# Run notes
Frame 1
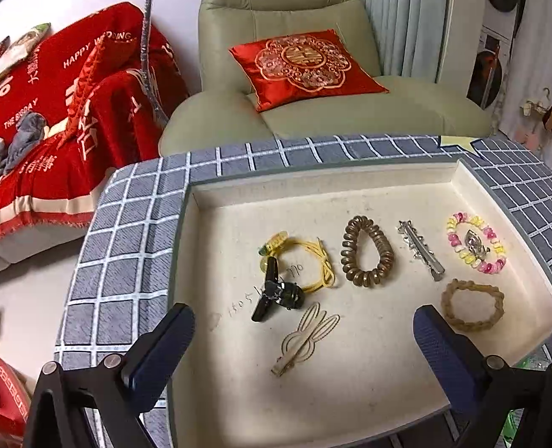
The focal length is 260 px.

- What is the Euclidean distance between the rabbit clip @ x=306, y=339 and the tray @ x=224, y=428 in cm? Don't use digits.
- eight centimetres
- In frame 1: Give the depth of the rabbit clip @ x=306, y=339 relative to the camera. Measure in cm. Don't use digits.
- fifteen centimetres
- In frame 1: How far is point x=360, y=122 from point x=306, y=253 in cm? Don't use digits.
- forty-nine centimetres
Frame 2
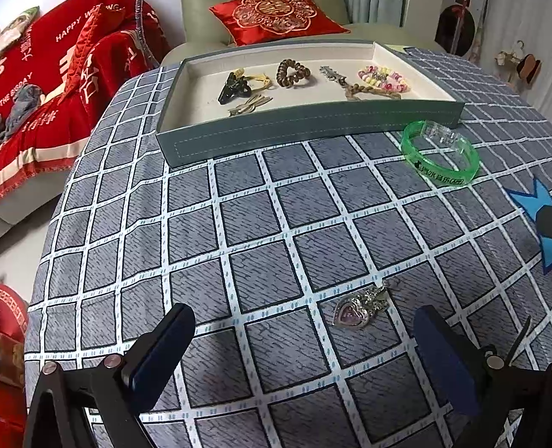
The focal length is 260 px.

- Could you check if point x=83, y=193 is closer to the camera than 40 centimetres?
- yes
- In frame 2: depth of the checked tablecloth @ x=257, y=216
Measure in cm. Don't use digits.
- seventeen centimetres
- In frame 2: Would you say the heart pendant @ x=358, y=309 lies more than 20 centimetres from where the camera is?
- no
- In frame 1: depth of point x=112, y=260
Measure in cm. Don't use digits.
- twenty-one centimetres
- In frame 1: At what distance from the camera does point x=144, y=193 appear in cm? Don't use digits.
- twenty-seven centimetres
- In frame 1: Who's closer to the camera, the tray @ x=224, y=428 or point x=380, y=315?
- the tray @ x=224, y=428
